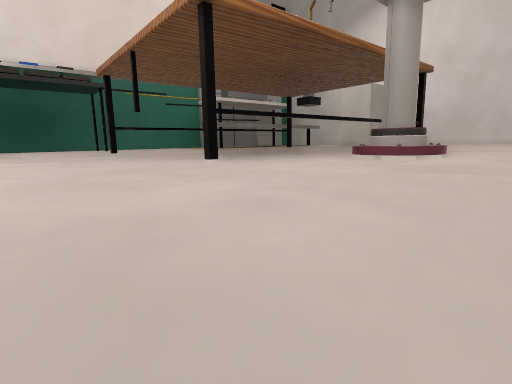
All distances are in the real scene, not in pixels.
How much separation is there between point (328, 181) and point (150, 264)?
1.463 ft

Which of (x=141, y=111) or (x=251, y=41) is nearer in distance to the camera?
(x=251, y=41)

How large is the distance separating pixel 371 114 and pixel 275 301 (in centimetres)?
474.4

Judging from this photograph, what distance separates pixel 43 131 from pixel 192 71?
273.8 centimetres

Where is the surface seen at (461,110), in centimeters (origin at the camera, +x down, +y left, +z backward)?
(-118.0, -297.5, -430.3)

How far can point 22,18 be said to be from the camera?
2.567 meters

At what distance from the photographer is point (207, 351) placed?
113mm

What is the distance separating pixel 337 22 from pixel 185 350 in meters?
6.643

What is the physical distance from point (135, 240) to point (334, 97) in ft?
20.367

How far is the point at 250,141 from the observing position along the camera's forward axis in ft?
20.266

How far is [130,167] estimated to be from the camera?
1038mm

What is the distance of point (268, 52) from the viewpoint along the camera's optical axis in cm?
209.1

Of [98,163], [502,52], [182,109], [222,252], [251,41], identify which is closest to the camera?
[222,252]

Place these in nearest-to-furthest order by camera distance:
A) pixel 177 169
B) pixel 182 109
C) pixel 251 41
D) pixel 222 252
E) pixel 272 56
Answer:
pixel 222 252
pixel 177 169
pixel 251 41
pixel 272 56
pixel 182 109

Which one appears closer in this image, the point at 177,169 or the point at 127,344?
the point at 127,344

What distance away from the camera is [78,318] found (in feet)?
0.448

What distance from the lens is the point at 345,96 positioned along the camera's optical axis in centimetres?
465.5

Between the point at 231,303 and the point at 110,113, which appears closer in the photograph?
the point at 231,303

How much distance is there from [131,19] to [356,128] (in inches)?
130.28

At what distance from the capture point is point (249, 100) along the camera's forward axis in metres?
5.116

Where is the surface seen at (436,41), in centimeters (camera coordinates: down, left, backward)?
(-224.9, -269.7, -444.1)

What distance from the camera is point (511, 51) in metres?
3.812

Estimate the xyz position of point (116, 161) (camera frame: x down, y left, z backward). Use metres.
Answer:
(-0.147, 0.672, -1.432)
